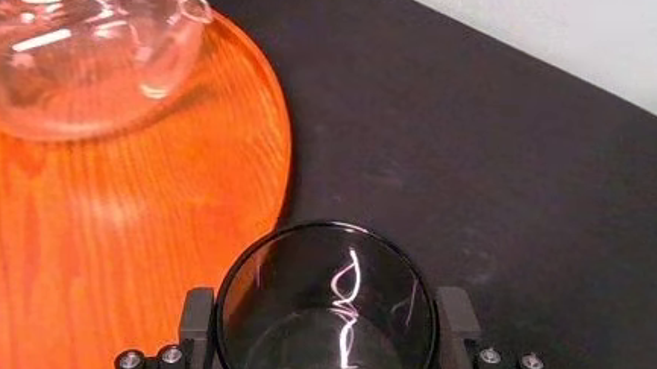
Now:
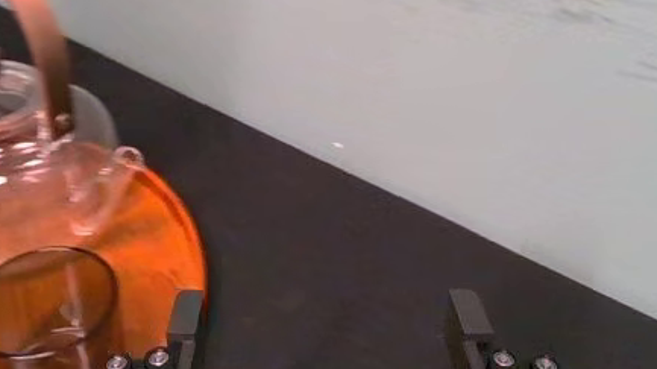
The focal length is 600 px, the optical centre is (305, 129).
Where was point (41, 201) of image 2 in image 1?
[108, 58]
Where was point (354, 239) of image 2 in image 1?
[473, 108]
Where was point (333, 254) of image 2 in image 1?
[445, 126]
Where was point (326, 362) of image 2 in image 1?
[431, 255]
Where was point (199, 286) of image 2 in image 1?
[285, 159]
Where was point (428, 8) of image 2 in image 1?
out of view
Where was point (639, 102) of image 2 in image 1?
out of view
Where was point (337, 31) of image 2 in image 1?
out of view
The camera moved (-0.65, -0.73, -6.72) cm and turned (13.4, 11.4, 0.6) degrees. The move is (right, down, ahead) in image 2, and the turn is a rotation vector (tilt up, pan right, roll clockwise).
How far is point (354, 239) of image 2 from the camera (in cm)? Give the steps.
Same point in image 1: (473, 108)
Lens distortion: small
With the camera's turn undone = (473, 108) rotated by (-13.4, -11.4, -0.6) degrees = (351, 248)
Parallax in y = 248 - 239 = 9 px, too small to triangulate
Estimated depth ≈ 40.7 cm
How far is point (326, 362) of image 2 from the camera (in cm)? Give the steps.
Same point in image 1: (431, 255)
Lens distortion: small
With the camera's turn undone = (431, 255) rotated by (-13.4, -11.4, -0.6) degrees = (317, 407)
Parallax in y = 407 - 362 = 45 px
Pixels from centre = 407 - 129 = 278 px
Depth = (focal length · move down - pixels from centre · move ahead) / parallax = (600 · (-0.73) - 278 · (-6.72)) / 45 = (-438 - (-1868.16)) / 45 = 1430.16 / 45 = 31.8 cm
